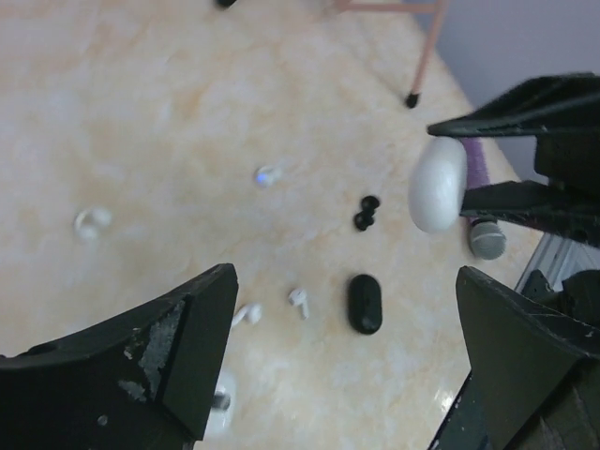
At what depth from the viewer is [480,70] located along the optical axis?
0.769 metres

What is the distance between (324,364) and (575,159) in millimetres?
291

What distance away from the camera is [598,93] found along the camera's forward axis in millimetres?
187

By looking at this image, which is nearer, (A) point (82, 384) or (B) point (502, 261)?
(A) point (82, 384)

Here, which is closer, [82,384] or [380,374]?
[82,384]

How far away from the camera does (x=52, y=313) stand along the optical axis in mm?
311

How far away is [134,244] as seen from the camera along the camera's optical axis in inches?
14.04

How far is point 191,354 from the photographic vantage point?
111mm

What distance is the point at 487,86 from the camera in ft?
2.536

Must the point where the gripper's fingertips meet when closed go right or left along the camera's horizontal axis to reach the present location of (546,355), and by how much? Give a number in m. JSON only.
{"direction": "right", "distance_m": 0.033}

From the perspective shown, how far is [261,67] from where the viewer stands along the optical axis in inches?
19.86

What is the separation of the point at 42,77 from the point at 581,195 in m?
0.424

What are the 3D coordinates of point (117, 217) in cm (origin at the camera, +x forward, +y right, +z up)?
(35.7, -15.2, 0.6)

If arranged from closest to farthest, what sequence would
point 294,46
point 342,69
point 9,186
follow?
point 9,186 < point 294,46 < point 342,69

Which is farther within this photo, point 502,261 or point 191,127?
point 502,261

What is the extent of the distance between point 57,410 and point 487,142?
0.809 metres

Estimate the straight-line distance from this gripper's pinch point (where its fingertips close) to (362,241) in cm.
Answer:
34.6

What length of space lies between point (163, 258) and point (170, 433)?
27.9 centimetres

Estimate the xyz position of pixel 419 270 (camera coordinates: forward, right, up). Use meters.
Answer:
(0.522, 0.158, -0.060)

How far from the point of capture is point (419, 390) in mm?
453

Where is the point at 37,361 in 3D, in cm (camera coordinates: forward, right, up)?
(6.6, -4.0, -2.1)

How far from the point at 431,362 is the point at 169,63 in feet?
1.473

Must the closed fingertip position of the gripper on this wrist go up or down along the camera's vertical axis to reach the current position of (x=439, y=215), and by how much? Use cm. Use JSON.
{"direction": "up", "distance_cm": 2.4}

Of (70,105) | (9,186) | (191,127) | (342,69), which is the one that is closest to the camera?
(9,186)

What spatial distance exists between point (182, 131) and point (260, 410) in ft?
0.900

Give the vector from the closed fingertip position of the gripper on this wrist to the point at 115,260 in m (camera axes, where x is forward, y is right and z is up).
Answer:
(0.196, -0.164, -0.009)

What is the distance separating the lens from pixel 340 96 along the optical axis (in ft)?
1.851
